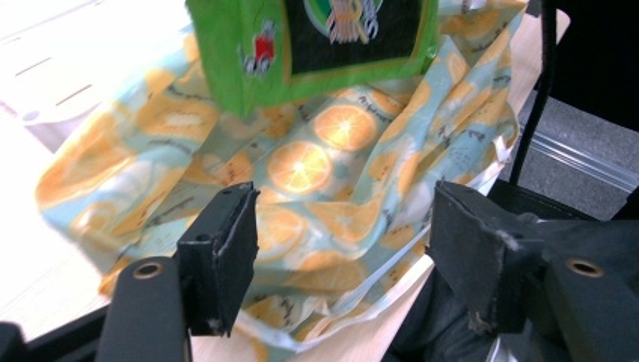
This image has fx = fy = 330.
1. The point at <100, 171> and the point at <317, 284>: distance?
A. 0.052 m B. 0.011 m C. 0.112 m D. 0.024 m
C
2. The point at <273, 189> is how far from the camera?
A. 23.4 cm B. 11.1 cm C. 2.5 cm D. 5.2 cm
A
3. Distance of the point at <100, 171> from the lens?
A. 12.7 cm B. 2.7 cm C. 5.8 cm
A
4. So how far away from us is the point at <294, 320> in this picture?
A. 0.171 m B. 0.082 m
A
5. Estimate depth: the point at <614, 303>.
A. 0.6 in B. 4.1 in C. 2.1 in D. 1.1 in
C
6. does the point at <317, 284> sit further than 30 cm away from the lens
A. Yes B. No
B
